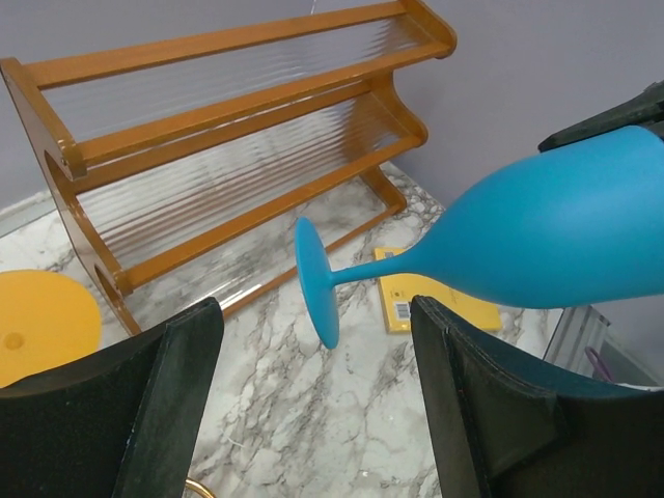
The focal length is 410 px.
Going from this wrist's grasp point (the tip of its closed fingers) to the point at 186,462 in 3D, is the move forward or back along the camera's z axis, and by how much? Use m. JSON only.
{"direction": "back", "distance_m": 0.038}

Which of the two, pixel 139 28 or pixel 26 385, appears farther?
pixel 139 28

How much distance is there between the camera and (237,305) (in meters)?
0.55

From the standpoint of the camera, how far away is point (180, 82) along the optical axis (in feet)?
1.22

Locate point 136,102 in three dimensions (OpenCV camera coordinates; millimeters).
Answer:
(-174, -132, 351)

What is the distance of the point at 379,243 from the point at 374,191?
11.5 cm

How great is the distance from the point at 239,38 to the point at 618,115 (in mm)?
353

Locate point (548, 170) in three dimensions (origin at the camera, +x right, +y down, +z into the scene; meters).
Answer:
(0.097, -0.038, 0.184)

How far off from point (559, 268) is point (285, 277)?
461 millimetres

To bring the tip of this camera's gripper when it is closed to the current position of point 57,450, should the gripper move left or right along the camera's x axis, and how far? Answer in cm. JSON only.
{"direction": "left", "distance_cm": 3.4}

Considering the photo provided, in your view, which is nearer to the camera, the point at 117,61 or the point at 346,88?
the point at 117,61

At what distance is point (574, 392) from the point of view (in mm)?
61

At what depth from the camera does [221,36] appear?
402mm

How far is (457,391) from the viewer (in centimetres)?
9.6

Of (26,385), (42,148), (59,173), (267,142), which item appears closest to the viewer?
(26,385)

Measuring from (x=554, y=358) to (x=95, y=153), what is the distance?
2.436 feet

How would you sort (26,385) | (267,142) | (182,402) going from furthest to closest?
1. (267,142)
2. (182,402)
3. (26,385)

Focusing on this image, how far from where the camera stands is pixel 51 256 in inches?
20.90

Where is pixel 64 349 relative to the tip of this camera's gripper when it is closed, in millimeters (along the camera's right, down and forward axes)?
(-121, 26, 42)

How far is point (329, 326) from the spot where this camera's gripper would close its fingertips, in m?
0.07

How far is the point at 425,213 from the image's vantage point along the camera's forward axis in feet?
2.60

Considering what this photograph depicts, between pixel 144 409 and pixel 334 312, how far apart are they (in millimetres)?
145

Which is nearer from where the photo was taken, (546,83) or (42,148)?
(42,148)

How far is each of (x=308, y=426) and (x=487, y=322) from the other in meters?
0.35

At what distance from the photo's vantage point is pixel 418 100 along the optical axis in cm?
76.7

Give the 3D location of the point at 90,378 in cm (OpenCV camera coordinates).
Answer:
(-4.5, 2.3, 7.4)

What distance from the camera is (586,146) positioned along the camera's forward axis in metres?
0.19
